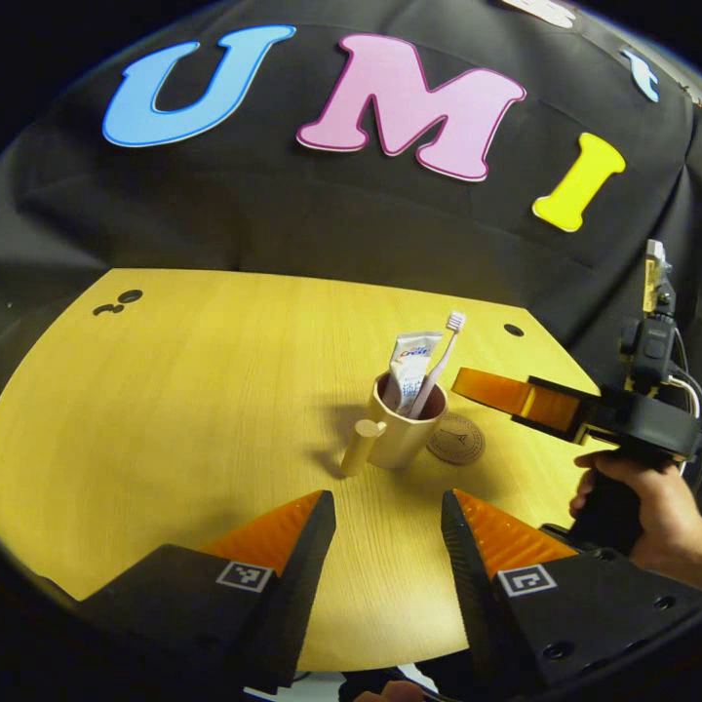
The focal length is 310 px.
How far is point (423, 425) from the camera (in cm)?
29.7
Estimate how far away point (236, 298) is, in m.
0.517
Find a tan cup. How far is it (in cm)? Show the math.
Location: (406, 437)
Edge pixels: (365, 415), (433, 431)
Size in pixels = √((433 − 365)² + (431 − 415)²) = 70 px
True size ≈ 7.0 cm
Depth = focal length × true size ÷ size in pixels = 310 × 7.0 ÷ 70 = 31.0 cm
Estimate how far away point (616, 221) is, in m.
0.588
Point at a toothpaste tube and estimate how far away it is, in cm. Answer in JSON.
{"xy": [414, 344], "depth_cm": 29.3}
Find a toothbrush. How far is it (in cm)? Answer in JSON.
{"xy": [457, 315], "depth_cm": 30.7}
